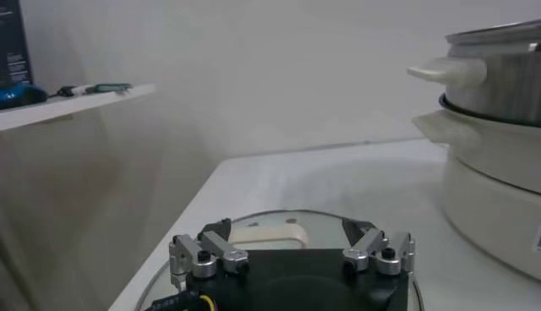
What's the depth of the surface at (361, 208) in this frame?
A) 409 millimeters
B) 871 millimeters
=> A)
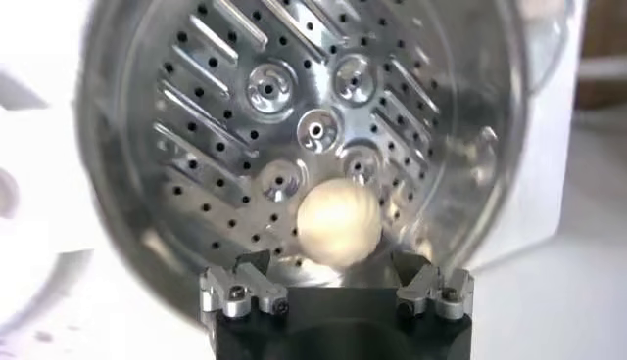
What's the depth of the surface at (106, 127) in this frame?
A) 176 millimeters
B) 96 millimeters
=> A)
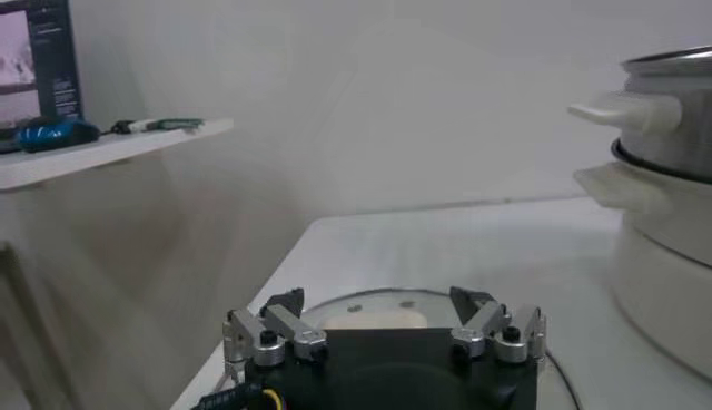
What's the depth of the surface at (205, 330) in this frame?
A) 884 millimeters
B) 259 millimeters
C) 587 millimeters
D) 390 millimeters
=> A)
